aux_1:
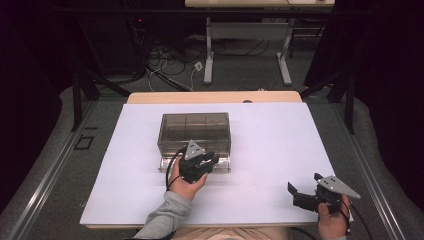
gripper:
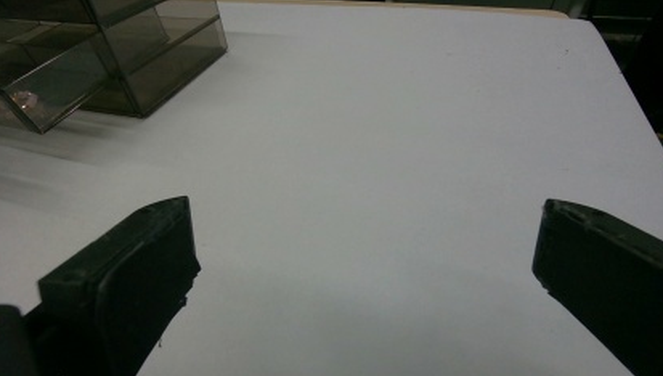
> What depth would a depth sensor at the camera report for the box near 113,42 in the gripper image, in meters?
0.239
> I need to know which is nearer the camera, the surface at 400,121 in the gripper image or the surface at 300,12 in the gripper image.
surface at 400,121 in the gripper image
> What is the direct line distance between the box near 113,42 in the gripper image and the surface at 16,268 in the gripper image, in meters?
0.155
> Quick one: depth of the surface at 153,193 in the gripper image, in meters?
0.213
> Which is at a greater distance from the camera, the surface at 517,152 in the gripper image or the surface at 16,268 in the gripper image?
surface at 517,152 in the gripper image
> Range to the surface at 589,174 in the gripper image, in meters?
0.203
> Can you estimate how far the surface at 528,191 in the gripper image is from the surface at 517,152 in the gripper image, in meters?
0.037
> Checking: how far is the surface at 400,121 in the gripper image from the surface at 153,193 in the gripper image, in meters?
0.172
